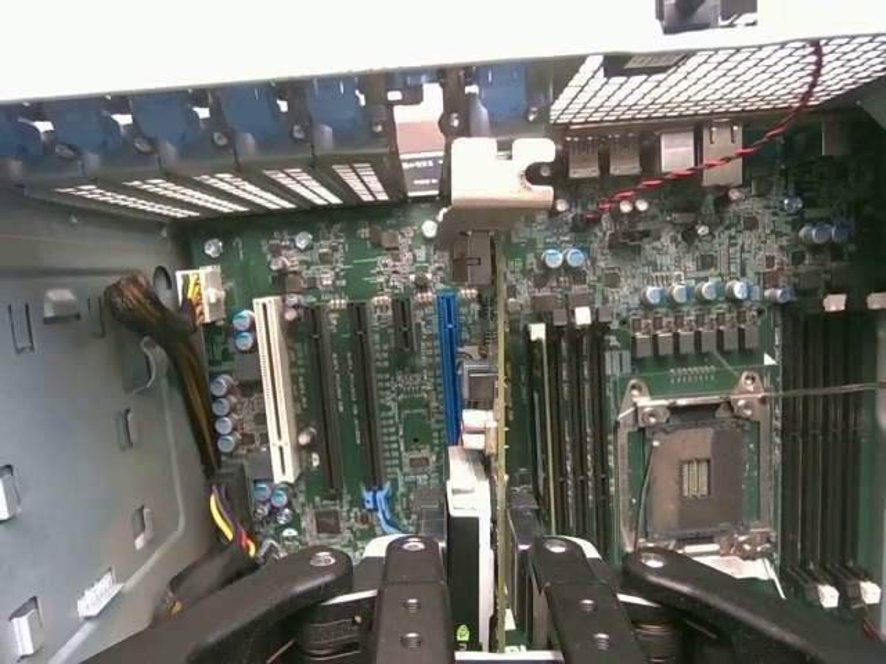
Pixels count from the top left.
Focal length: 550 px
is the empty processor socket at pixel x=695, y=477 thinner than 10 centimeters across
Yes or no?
Yes.
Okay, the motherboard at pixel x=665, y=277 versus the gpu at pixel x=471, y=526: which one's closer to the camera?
That's the gpu.
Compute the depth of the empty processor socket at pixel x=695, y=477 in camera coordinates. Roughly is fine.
Somewhere near 27 centimeters.
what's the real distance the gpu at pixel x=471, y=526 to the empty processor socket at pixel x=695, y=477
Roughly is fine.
Best guess: 18 centimeters.
